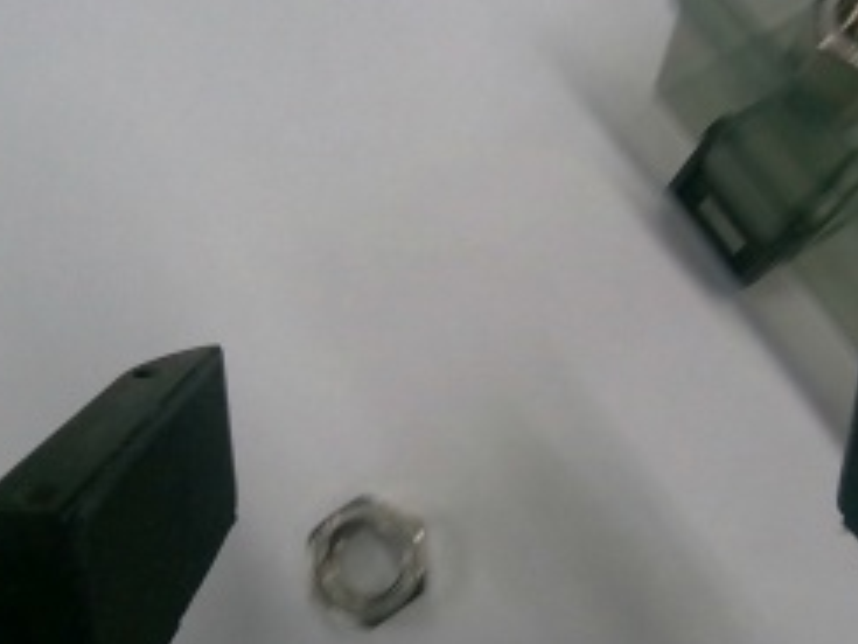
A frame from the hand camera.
Estimate the silver metal nut near column 369, row 565's real width, not how big it looks in the image. Report lengths in mm.
20 mm
